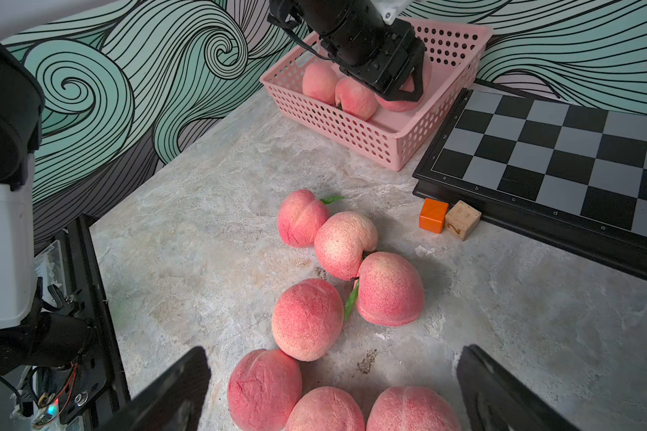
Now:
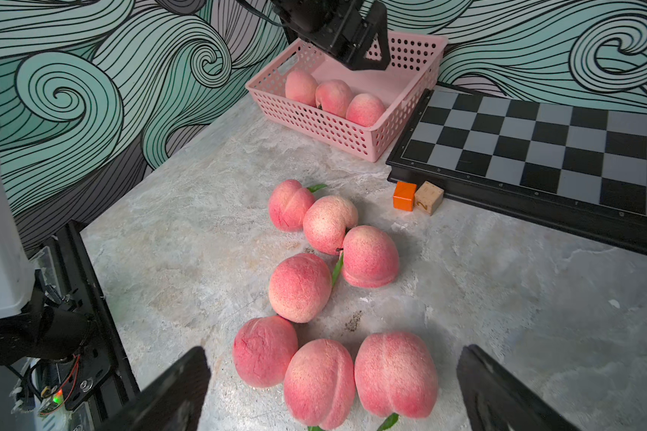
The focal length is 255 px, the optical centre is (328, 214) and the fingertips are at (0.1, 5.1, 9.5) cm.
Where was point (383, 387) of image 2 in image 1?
out of view
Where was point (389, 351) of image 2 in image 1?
[410, 424]
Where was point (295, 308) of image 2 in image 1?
[300, 347]
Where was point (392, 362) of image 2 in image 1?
out of view
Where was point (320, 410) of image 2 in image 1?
out of view
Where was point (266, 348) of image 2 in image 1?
[264, 396]
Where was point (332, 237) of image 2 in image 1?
[346, 263]
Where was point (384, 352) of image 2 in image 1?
[404, 423]
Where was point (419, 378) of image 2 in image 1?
out of view
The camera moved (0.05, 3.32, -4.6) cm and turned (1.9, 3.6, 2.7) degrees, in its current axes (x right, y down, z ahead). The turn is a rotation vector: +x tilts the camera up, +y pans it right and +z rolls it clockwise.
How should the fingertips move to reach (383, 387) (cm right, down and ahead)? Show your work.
Same point in image 1: out of view, so can't triangulate
Depth ≈ 23.0 cm
Right of the camera ≈ 4.9 cm
Down from the camera ≈ 14.6 cm
From the fingertips = (right, down, depth) - fingertips = (4.9, 14.6, 23.0) - (0.1, 5.1, 9.5) = (4.8, 9.5, 13.5) cm
If I closed now, would that point be between the fingertips? no
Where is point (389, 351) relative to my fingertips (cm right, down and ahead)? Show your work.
Same point in image 1: (410, 424)
Lens distortion: small
With the camera's turn undone = (410, 424) rotated by (-1.9, -3.6, -2.7) degrees = (405, 430)
Parallax in y = 430 - 351 = 79 px
Pixels from centre = 430 - 214 = 216 px
Depth = (focal length · move down - pixels from centre · move ahead) / parallax = (255 · 3.32 - 216 · (-4.6)) / 79 = (846.6 - (-993.6)) / 79 = 1840.2 / 79 = 23.3 cm
Right of the camera ≈ 5.5 cm
Down from the camera ≈ 11.7 cm
From the fingertips = (right, down, depth) - fingertips = (5.5, 11.7, 23.3) - (0.1, 5.1, 9.5) = (5.4, 6.6, 13.8) cm
If I closed now, would that point be between the fingertips? no
